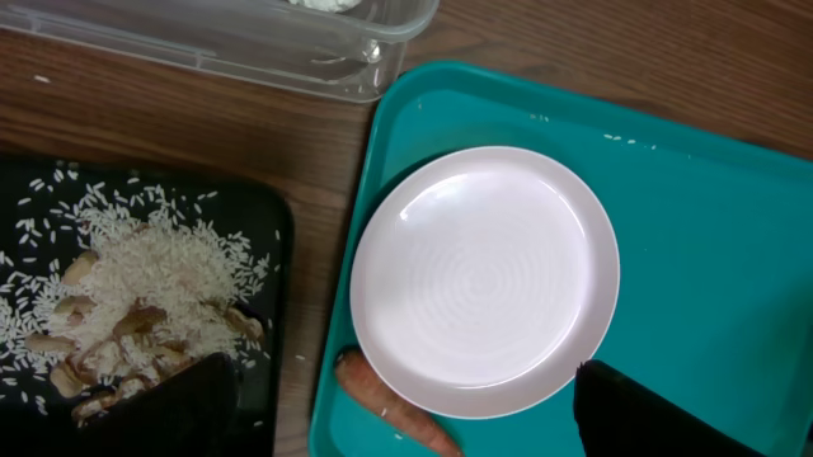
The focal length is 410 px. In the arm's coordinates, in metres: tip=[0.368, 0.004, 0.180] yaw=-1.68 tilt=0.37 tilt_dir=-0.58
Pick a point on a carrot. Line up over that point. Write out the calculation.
Carrot: pixel (362, 385)
Spot straight below the gripper: (359, 248)
Offset right in the picture ≈ 0.002 m
Offset up in the picture ≈ -0.088 m
Picture right, in the arm's axes = (cos(yaw), sin(yaw)) = (cos(-1.68), sin(-1.68)) = (-0.109, -0.994)
Picture up, in the arm's axes = (-sin(yaw), cos(yaw)) = (0.994, -0.109)
Move = offset right × picture right + offset up × picture up = 0.002 × (-0.109, -0.994) + (-0.088) × (0.994, -0.109) = (-0.088, 0.008) m
Goal = tip + move = (0.368, 0.004) + (-0.088, 0.008) = (0.280, 0.012) m
Length of the move = √((-0.088)² + 0.008²) = 0.088 m
Lined up before moving (within 0.02 m)? 0.088 ≥ 0.02, so no
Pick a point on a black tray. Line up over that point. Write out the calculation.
Black tray: pixel (247, 210)
Spot straight below the gripper: (359, 248)
Offset right in the picture ≈ -0.069 m
Offset up in the picture ≈ 0.024 m
Picture right, in the arm's axes = (cos(yaw), sin(yaw)) = (cos(-1.68), sin(-1.68)) = (-0.109, -0.994)
Picture up, in the arm's axes = (-sin(yaw), cos(yaw)) = (0.994, -0.109)
Move = offset right × picture right + offset up × picture up = -0.069 × (-0.109, -0.994) + 0.024 × (0.994, -0.109) = (0.031, 0.066) m
Goal = tip + move = (0.368, 0.004) + (0.031, 0.066) = (0.399, 0.070) m
Length of the move = √(0.031² + 0.066²) = 0.073 m
Lined up before moving (within 0.02 m)? 0.073 ≥ 0.02, so no
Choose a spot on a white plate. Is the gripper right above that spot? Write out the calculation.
White plate: pixel (487, 271)
Spot straight below the gripper: (359, 248)
Offset right in the picture ≈ 0.090 m
Offset up in the picture ≈ -0.019 m
Picture right, in the arm's axes = (cos(yaw), sin(yaw)) = (cos(-1.68), sin(-1.68)) = (-0.109, -0.994)
Picture up, in the arm's axes = (-sin(yaw), cos(yaw)) = (0.994, -0.109)
Move = offset right × picture right + offset up × picture up = 0.090 × (-0.109, -0.994) + (-0.019) × (0.994, -0.109) = (-0.029, -0.087) m
Goal = tip + move = (0.368, 0.004) + (-0.029, -0.087) = (0.339, -0.083) m
Length of the move = √((-0.029)² + (-0.087)²) = 0.092 m
Lined up (within 0.02 m)? 0.092 ≥ 0.02, so no
